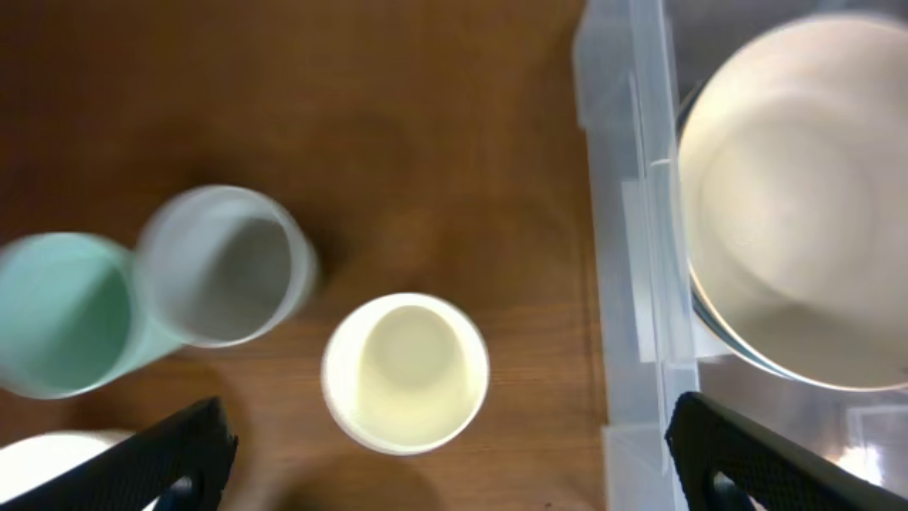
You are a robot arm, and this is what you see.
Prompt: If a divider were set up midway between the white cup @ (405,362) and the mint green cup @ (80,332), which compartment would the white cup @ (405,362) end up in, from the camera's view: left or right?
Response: Right

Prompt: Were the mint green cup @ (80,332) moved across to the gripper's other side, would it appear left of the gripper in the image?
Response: No

